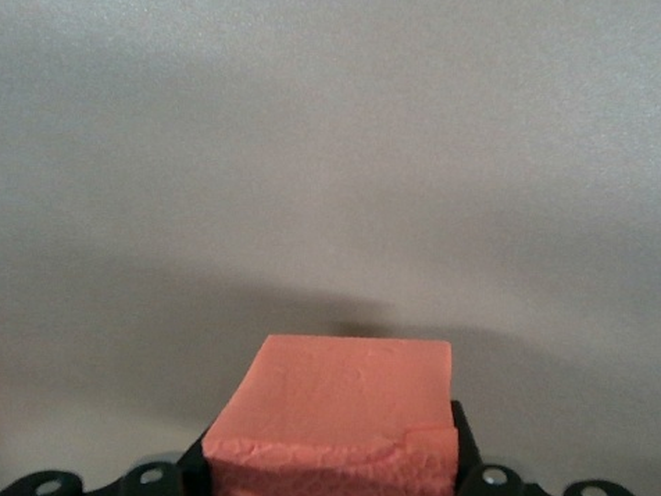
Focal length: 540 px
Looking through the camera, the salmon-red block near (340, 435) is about 5 in away.
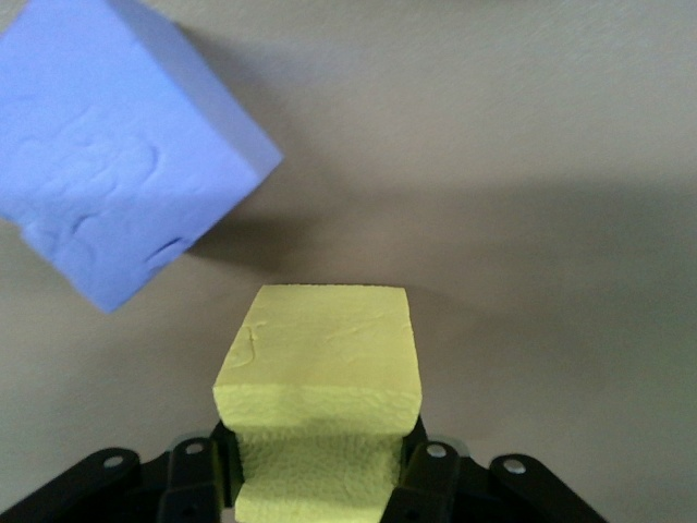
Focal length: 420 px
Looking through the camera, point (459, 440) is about 8 in away.
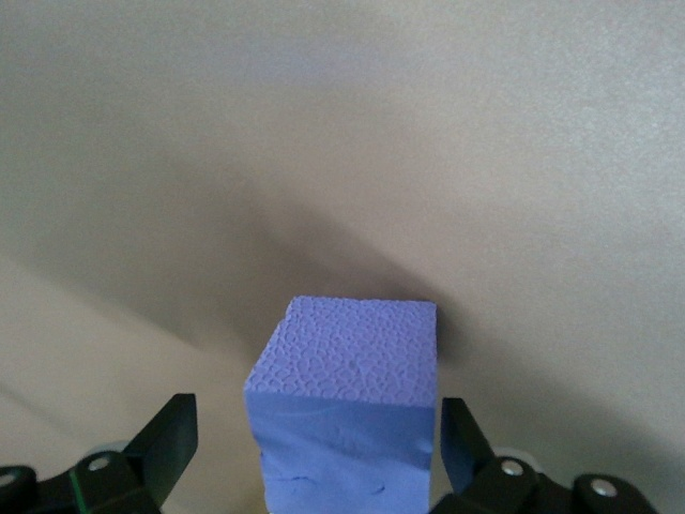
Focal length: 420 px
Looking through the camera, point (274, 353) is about 5 in away.
